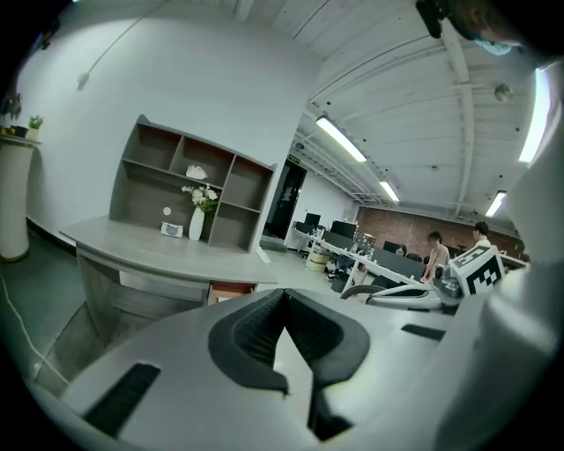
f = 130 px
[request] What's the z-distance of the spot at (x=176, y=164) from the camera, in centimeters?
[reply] The depth is 58.2 cm.
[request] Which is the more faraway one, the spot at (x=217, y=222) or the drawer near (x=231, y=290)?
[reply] That would be the spot at (x=217, y=222).
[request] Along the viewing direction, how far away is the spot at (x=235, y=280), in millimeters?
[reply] Looks like 481 mm.
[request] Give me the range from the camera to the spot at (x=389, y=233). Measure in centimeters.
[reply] It's about 402.4 cm away.
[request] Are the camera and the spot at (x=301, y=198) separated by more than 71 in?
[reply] yes
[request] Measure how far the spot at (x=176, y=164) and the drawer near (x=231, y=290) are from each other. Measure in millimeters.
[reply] They're about 731 mm apart.
